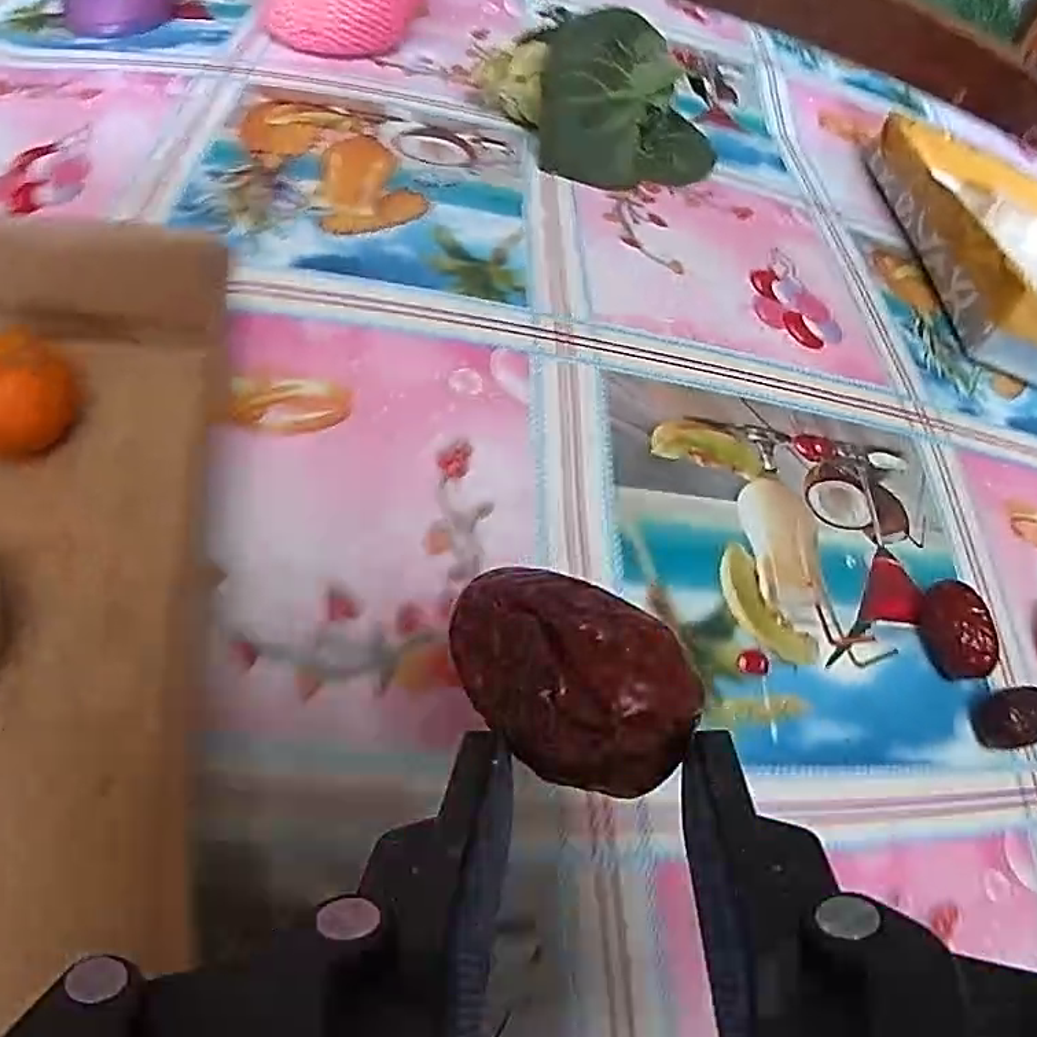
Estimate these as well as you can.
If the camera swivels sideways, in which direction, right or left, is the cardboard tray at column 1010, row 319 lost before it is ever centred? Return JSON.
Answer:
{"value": "left"}
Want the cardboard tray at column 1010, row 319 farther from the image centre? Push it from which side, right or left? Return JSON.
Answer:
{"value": "left"}
